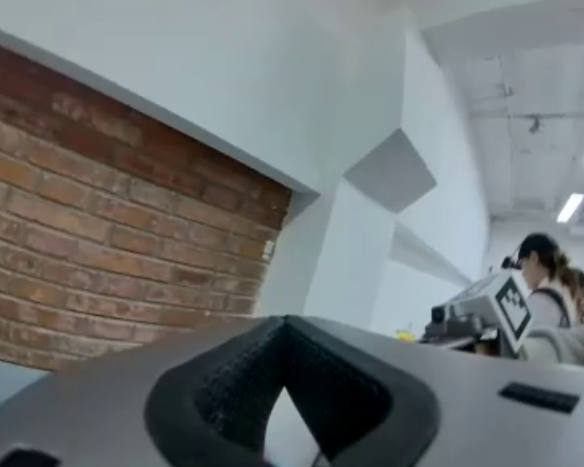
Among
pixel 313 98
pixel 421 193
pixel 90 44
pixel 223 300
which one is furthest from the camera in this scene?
pixel 421 193

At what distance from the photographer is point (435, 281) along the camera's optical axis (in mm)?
2304

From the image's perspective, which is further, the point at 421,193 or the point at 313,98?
the point at 421,193

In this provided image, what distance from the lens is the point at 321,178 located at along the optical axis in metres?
0.717

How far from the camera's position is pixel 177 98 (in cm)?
40.2

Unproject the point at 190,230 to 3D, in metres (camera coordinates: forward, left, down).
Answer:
(0.611, 0.269, -0.005)

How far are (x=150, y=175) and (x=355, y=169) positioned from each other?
557 millimetres

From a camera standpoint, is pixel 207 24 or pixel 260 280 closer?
pixel 207 24

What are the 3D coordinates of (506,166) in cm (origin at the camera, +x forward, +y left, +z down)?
(282.1, -317.7, -88.9)

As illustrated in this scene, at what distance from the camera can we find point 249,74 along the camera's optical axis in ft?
1.626

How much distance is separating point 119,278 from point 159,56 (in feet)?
1.648

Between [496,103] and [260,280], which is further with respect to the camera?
[496,103]

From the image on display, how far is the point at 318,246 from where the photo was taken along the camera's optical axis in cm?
69.3

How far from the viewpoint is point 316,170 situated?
27.47 inches

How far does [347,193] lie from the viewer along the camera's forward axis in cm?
72.4

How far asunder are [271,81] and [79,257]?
630 mm

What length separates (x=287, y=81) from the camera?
57.3 centimetres

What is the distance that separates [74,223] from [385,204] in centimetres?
95.4

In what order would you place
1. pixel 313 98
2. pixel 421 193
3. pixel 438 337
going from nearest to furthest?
pixel 438 337 → pixel 313 98 → pixel 421 193

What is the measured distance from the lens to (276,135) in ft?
1.907

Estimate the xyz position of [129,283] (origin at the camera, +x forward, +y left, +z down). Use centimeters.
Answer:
(52.6, 39.4, 13.1)

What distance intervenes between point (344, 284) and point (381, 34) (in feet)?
2.935

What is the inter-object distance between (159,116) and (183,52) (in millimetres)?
146
